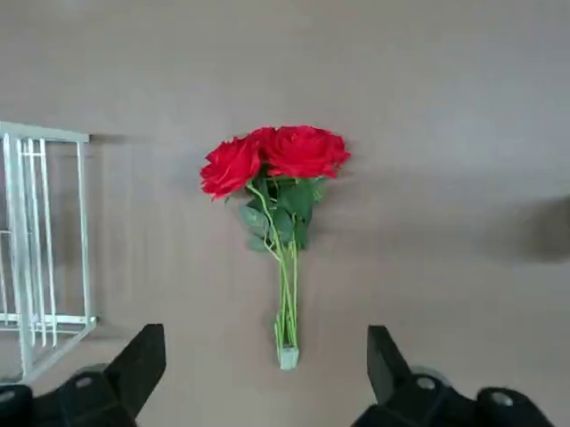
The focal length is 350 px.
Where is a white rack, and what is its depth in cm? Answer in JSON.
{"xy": [36, 300], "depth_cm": 55.8}
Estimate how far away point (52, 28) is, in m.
0.513
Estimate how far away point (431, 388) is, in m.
0.092
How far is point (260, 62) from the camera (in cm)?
51.8
